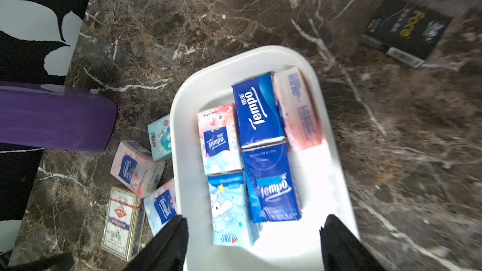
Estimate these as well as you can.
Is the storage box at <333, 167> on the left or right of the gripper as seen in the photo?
Right
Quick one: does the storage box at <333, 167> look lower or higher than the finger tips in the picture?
Higher
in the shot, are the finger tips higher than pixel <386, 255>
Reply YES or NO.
YES
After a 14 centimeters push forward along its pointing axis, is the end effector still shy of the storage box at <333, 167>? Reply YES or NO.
NO
